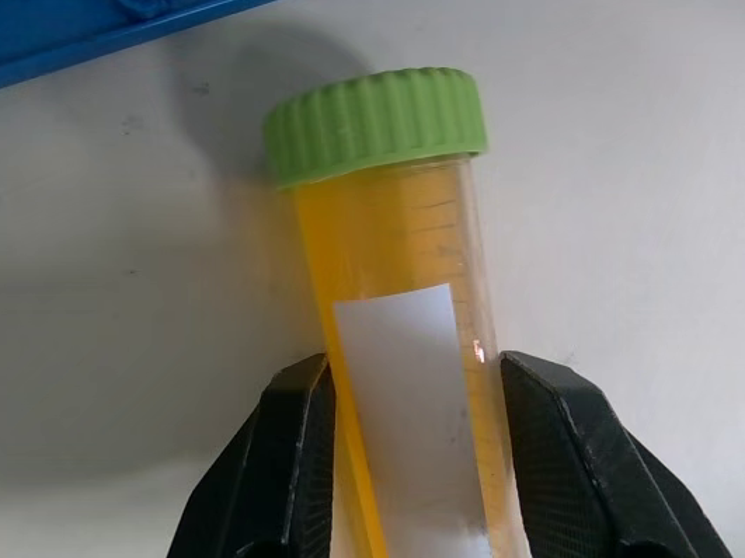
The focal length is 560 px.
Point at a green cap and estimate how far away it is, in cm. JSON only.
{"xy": [417, 112], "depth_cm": 8.2}
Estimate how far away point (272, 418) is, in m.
0.080
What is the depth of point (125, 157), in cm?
9.4
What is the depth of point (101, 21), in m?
0.092
